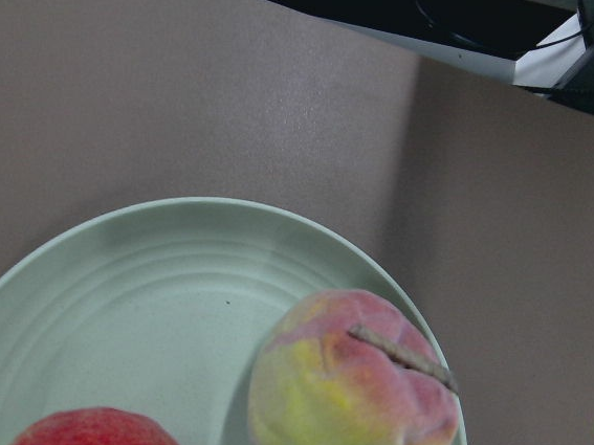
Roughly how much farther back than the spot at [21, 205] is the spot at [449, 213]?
approximately 40 millimetres
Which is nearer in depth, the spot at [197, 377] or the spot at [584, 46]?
the spot at [197, 377]
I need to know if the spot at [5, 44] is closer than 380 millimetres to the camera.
yes
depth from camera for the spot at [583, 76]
approximately 370 millimetres
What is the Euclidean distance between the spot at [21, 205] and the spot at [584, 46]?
approximately 447 millimetres
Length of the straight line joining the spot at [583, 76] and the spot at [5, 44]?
approximately 384 millimetres
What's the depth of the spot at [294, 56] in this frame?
approximately 263 millimetres
